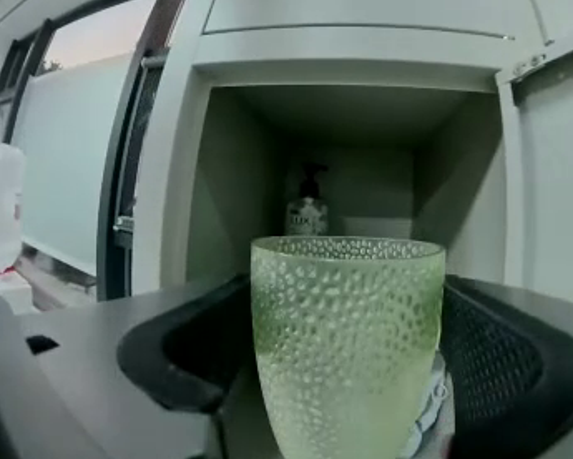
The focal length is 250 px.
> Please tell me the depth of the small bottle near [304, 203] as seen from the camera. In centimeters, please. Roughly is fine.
40cm
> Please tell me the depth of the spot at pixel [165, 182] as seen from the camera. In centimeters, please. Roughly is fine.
19cm
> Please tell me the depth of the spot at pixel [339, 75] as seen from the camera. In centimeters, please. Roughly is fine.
16cm
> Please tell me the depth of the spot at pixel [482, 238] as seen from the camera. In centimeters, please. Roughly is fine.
20cm
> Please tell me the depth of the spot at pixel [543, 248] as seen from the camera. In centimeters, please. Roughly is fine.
11cm
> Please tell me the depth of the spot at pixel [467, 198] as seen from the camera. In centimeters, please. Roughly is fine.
23cm
